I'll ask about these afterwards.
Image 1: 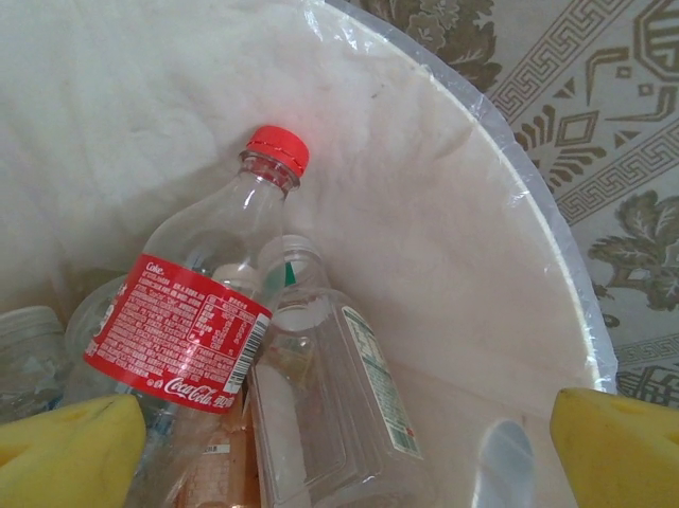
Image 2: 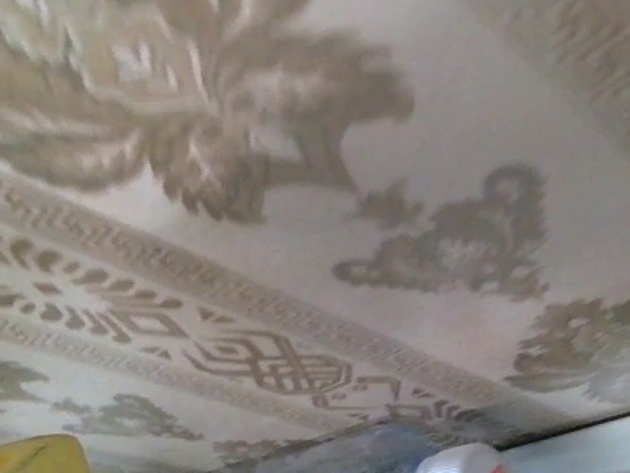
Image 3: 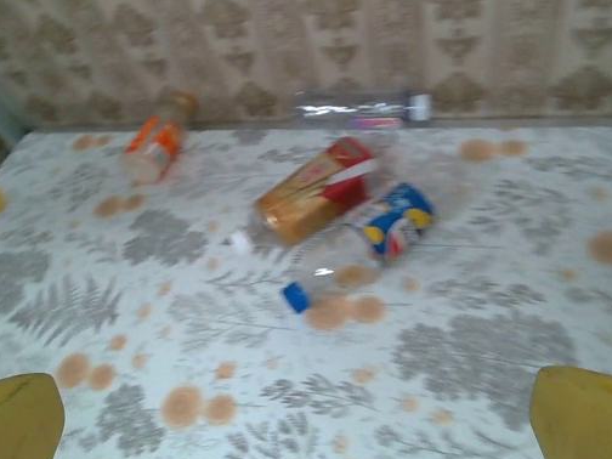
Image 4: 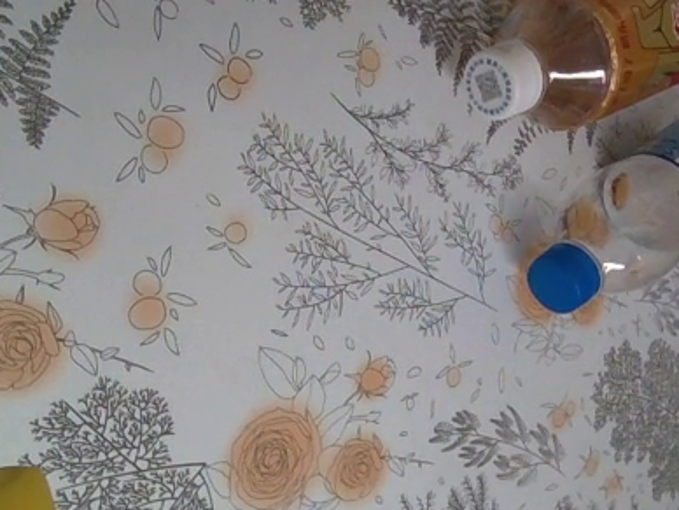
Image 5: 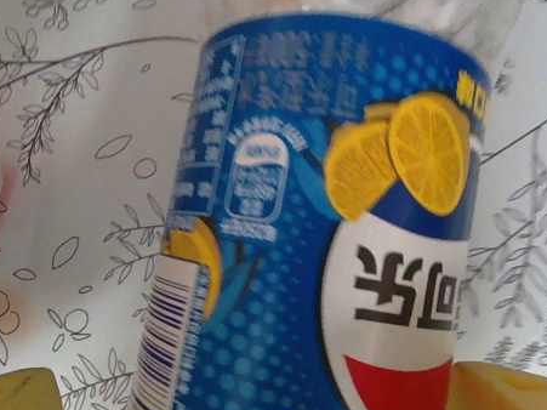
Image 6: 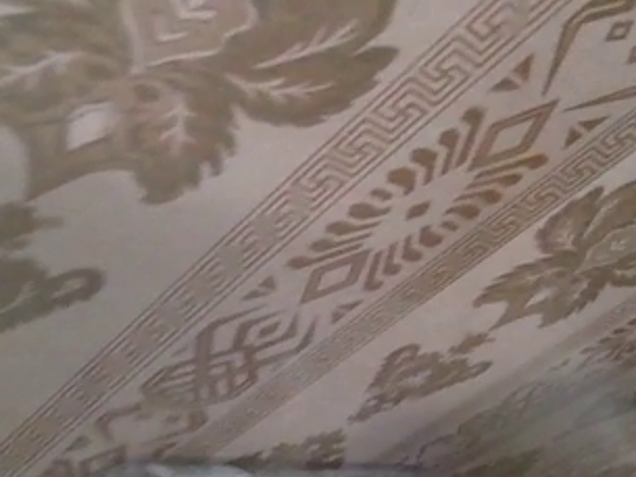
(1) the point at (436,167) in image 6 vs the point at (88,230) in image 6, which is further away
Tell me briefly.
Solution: That would be the point at (436,167) in image 6.
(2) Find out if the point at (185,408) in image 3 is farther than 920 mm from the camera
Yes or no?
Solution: No
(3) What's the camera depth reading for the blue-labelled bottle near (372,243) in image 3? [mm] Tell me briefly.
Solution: It's about 467 mm away.
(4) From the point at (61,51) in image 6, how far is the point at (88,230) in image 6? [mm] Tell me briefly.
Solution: It's about 38 mm.
